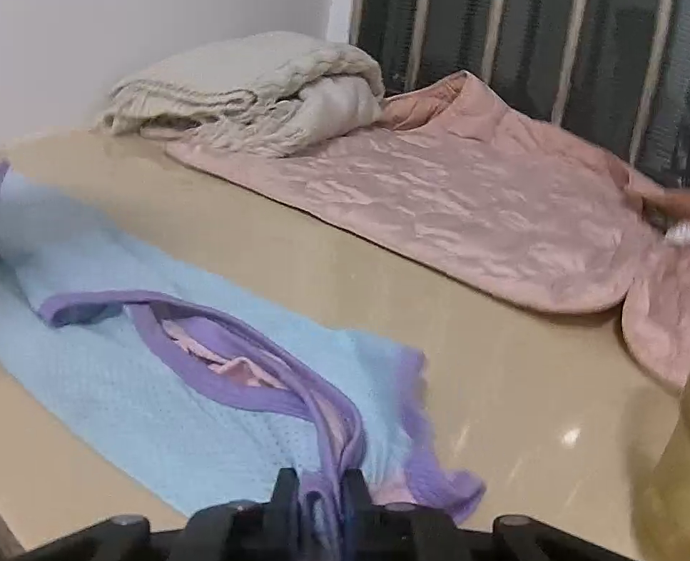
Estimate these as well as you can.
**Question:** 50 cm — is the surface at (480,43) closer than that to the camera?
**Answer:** No.

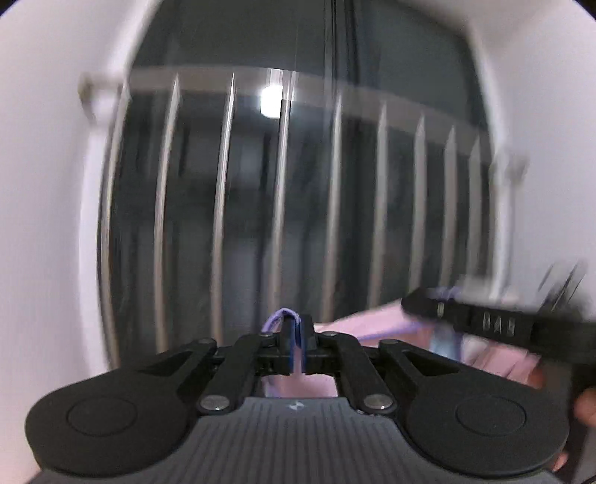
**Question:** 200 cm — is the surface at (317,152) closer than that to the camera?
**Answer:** Yes.

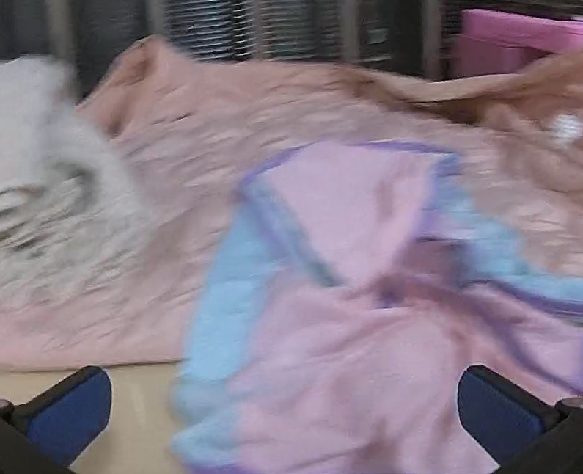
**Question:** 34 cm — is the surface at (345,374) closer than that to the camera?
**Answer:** Yes.

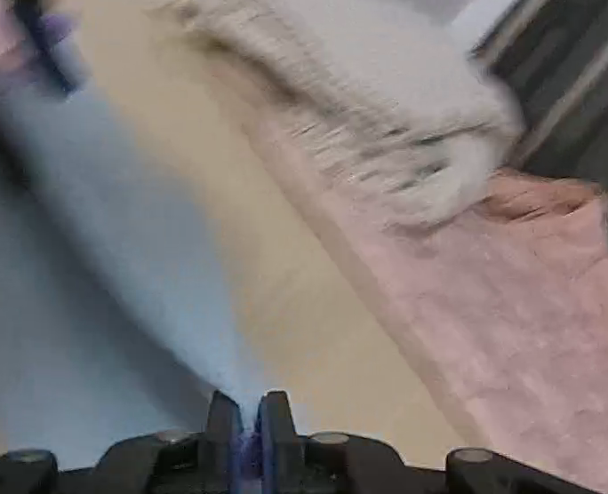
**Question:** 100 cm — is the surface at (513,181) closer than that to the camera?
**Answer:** Yes.

